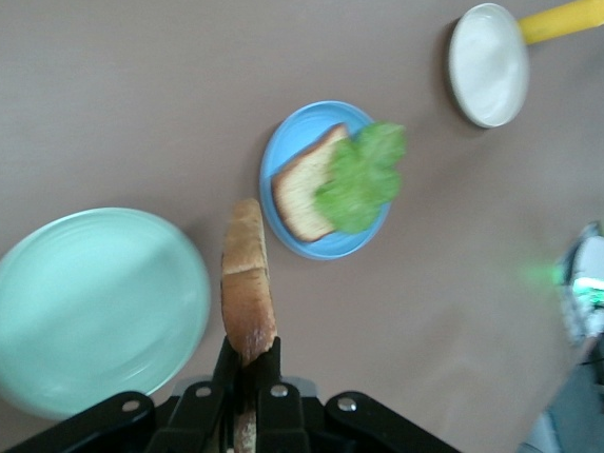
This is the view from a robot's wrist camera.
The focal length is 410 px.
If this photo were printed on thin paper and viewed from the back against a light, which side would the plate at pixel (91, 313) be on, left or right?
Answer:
Right
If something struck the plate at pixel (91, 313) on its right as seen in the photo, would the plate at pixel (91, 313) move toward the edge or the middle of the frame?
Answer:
The edge
